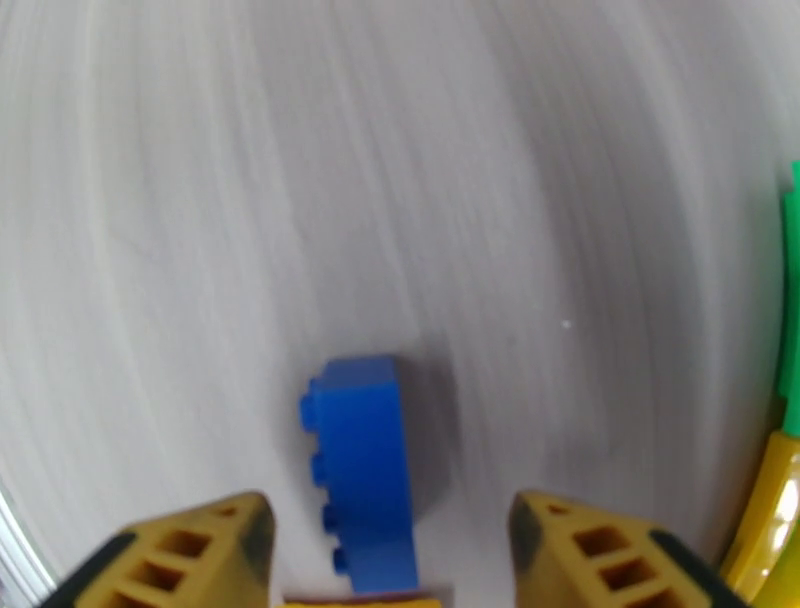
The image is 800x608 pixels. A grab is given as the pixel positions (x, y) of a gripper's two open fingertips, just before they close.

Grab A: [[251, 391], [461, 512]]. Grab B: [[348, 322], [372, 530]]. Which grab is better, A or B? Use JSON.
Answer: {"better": "A", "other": "finger_hits_object"}

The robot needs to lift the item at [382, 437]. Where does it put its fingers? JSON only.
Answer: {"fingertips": [[287, 471], [443, 458]]}

